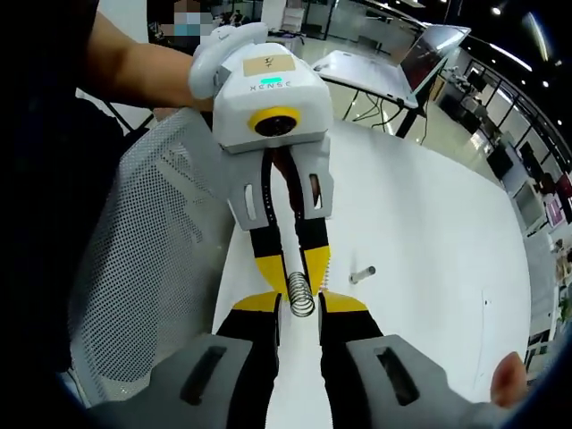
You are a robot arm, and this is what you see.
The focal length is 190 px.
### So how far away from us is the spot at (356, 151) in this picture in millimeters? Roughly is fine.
409 millimetres

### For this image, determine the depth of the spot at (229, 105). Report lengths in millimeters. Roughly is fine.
68 millimetres

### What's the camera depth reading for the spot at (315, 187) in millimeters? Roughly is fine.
139 millimetres

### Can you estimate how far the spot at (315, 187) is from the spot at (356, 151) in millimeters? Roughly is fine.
324 millimetres

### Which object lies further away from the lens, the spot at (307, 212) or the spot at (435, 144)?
the spot at (435, 144)

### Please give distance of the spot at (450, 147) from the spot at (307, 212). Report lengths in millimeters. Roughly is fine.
3239 millimetres

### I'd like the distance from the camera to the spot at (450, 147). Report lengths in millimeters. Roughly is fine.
2043 millimetres

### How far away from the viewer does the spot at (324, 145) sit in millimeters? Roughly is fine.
132 millimetres

